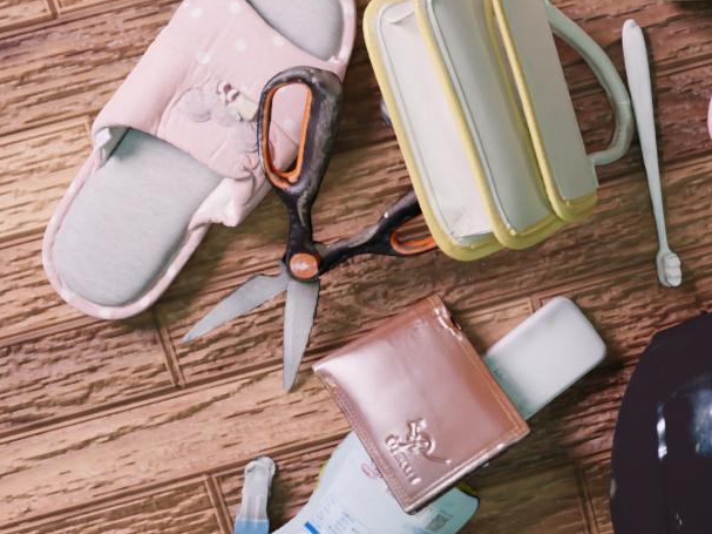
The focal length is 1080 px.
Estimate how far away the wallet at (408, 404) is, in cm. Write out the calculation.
Edges: (371, 330), (469, 474)
Physical size across the line of sight ≈ 11.5 cm
Apparent size = √((469 - 371)² + (474 - 330)²) = 174 px
Depth = focal length · physical size / apparent size = 1080 · 11.5 / 174 = 71.4 cm
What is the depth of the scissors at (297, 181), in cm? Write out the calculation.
Edges: (299, 66), (213, 329)
Physical size across the line of sight ≈ 17.5 cm
Apparent size = √((299 - 213)² + (329 - 66)²) = 277 px
Depth = focal length · physical size / apparent size = 1080 · 17.5 / 277 = 68.2 cm
